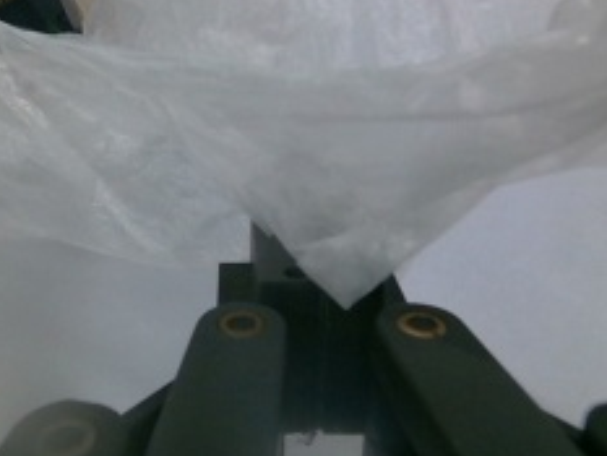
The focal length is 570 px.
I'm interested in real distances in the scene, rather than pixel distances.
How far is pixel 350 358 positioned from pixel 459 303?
0.321 ft

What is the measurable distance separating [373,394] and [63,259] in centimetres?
13.3

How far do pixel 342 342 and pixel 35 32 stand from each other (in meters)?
0.143

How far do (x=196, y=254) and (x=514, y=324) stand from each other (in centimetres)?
9.6

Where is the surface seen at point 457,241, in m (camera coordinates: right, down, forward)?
(0.048, 0.004, 0.185)

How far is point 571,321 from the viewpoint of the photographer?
17.1cm

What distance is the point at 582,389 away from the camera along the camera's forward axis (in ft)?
0.528

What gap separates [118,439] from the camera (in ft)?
0.183

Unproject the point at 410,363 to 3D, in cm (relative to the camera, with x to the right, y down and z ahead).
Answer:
(1.2, 1.6, 6.8)

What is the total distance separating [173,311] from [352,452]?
0.065 m

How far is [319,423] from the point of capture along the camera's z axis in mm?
83

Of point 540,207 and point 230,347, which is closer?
point 230,347

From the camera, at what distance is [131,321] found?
0.555 feet

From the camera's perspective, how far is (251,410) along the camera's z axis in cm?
5.8

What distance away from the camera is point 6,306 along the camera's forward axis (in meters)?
0.170

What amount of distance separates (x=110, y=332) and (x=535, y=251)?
132 millimetres

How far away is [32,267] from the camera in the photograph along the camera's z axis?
17.8cm

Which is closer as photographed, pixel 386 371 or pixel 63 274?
pixel 386 371

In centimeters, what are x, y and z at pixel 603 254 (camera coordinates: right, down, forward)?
(9.0, 0.8, 18.2)

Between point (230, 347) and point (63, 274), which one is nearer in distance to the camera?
point (230, 347)

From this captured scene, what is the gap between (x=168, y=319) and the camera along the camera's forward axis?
17.0cm
